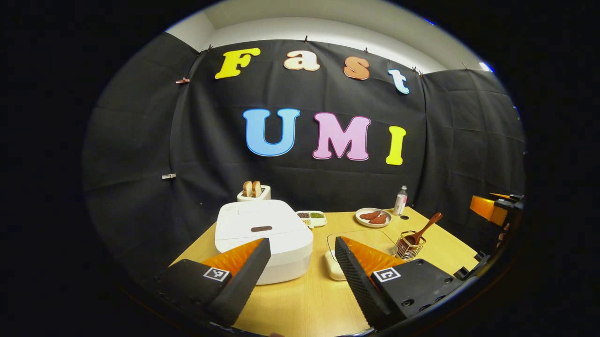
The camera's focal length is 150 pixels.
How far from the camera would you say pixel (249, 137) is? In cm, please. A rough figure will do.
Roughly 80 cm

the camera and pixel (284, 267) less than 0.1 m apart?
No

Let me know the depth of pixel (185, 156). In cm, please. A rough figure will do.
Roughly 73 cm

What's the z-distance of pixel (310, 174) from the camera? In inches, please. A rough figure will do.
Roughly 33 in

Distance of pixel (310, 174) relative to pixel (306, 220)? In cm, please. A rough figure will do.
Roughly 30 cm

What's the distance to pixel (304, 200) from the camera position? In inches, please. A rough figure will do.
Roughly 34 in

